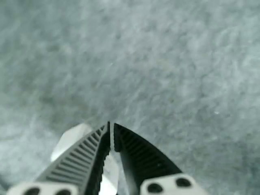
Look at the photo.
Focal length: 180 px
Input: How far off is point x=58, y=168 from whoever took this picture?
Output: Approximately 85 millimetres.
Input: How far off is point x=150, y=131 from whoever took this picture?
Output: Approximately 149 millimetres.
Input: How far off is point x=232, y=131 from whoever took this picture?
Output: Approximately 157 millimetres.
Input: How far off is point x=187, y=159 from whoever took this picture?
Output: Approximately 171 millimetres.
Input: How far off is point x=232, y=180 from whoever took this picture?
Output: Approximately 193 millimetres.
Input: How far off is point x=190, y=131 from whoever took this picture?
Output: Approximately 153 millimetres.
